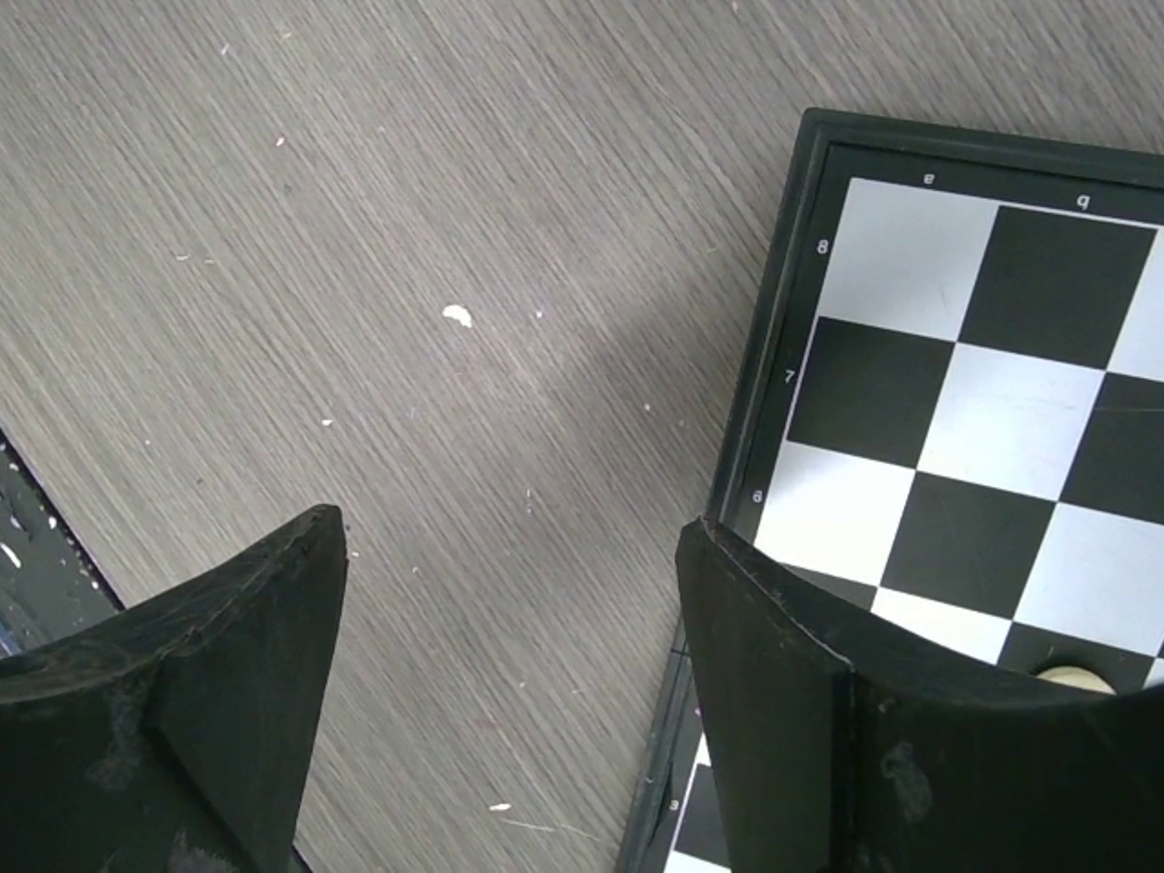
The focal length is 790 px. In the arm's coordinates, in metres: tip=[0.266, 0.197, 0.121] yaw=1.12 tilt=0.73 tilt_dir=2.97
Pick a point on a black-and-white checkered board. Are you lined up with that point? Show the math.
Black-and-white checkered board: at (1033, 486)
Spot straight below the gripper: (600, 428)
Gap right in the image ~ 0.118 m
Gap up in the image ~ -0.006 m
Image right, in the arm's axes = (cos(yaw), sin(yaw)) = (cos(1.12), sin(1.12)) = (0.436, 0.900)
Image up, in the arm's axes = (-sin(yaw), cos(yaw)) = (-0.900, 0.436)
Move = gap right * image right + gap up * image up = 0.118 * (0.436, 0.900) + (-0.006) * (-0.900, 0.436) = (0.057, 0.104) m
New position = tip + move = (0.266, 0.197) + (0.057, 0.104) = (0.323, 0.301) m
Distance to move = sqrt(0.057**2 + 0.104**2) = 0.119 m
Lined up (within 0.02 m)? 0.119 >= 0.02, so no
